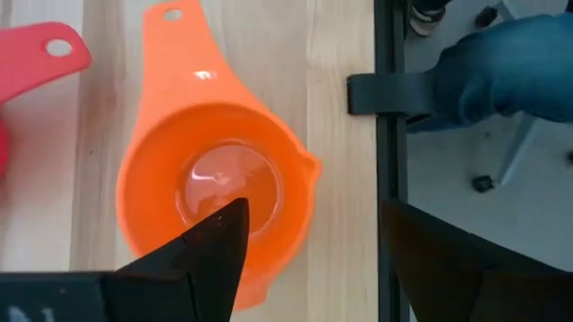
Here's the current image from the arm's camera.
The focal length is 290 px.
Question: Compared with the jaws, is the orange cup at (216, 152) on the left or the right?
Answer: Left.

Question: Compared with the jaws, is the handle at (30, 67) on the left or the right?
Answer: Left.

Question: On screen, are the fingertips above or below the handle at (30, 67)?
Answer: Below.

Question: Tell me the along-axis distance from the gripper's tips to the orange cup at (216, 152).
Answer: About 6.7 cm.

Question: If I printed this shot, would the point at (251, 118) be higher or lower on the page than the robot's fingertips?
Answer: Higher.

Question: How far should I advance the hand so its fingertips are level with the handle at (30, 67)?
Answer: About 5.2 cm.

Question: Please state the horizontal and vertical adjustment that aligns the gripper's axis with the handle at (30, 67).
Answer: Left 13.7 cm, up 5.2 cm.

